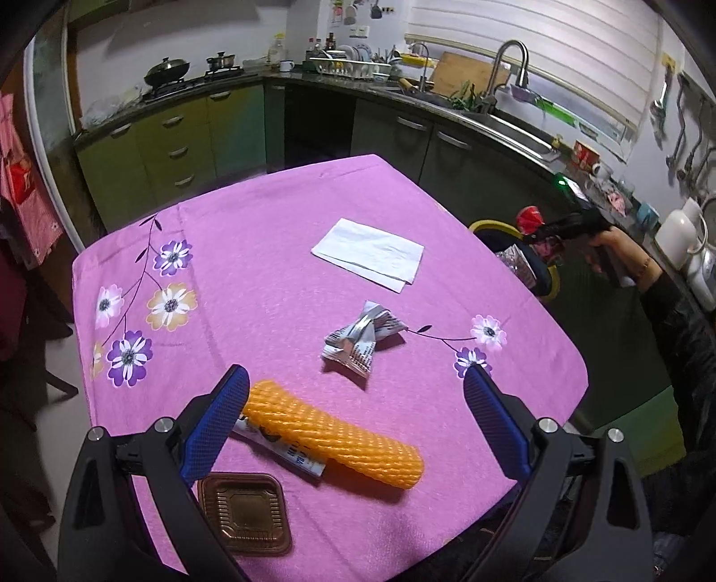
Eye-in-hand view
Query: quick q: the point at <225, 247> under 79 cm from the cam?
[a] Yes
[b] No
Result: a
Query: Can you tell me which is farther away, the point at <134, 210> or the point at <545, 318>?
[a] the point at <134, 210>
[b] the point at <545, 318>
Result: a
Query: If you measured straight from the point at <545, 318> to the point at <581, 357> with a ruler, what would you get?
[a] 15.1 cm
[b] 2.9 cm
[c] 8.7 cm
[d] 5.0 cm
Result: c
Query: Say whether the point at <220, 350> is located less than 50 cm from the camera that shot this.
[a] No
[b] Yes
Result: b
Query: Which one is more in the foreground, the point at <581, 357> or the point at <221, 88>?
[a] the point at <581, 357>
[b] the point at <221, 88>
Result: a
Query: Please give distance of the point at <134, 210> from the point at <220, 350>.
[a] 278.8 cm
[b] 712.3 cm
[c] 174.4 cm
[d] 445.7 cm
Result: c
